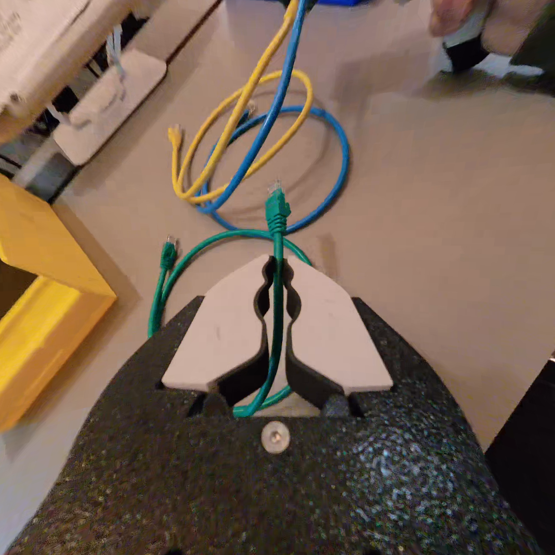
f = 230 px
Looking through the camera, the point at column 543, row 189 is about 16.7 centimeters away.
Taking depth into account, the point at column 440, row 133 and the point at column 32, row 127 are 203.6 centimeters apart.
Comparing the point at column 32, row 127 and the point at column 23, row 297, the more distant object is the point at column 32, row 127.
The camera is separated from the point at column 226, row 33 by 36.4 centimeters.
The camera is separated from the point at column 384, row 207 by 20.2 centimeters.
